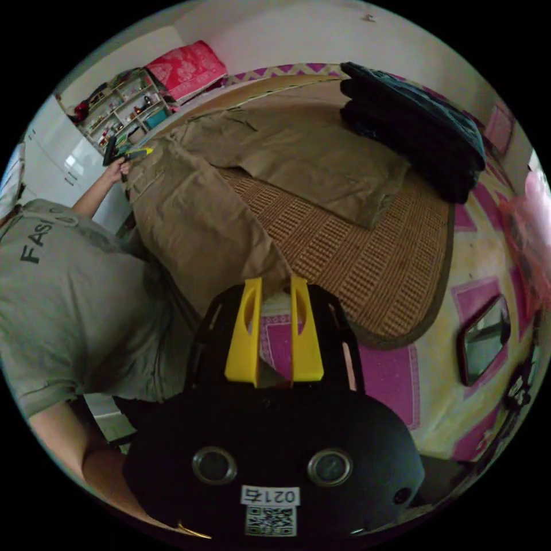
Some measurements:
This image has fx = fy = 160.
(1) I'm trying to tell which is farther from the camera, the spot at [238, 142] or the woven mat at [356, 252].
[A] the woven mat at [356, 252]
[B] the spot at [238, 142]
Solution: [B]
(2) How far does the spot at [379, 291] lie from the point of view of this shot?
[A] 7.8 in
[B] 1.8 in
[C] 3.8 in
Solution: [A]
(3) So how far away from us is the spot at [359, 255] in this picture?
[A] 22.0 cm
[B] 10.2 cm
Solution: [A]
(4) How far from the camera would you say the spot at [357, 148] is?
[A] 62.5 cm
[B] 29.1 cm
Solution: [B]
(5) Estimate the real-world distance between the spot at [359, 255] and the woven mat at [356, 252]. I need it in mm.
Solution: 6 mm
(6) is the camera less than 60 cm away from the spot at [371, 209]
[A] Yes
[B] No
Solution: [A]
